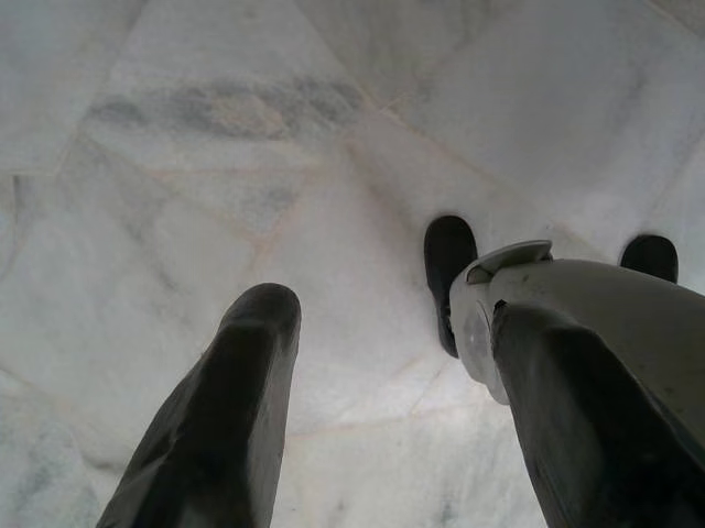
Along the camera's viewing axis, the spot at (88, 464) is 70.5 cm out.
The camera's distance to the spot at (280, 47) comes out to 60.7 cm.
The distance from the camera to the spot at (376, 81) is 60.4 cm.
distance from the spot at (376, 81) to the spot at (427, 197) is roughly 17.1 cm
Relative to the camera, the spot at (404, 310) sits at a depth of 63.8 cm.
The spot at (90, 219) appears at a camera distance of 66.0 cm.
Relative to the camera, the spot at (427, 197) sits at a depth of 61.7 cm.
